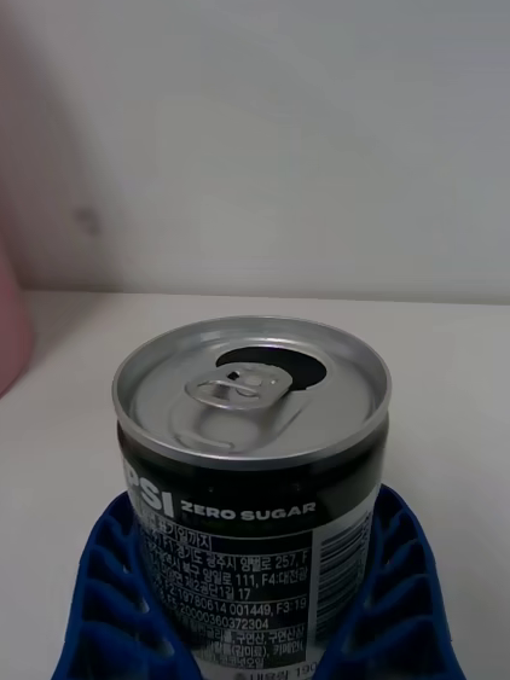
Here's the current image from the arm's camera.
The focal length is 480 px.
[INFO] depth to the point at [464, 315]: 0.28 m.
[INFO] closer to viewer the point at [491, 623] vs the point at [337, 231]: The point at [491, 623].
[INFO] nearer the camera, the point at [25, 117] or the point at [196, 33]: The point at [196, 33].
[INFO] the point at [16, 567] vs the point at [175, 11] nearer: The point at [16, 567].
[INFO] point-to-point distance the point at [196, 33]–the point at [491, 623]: 0.27 m.
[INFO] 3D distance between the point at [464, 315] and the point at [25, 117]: 0.27 m.
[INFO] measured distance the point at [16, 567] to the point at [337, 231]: 0.23 m.
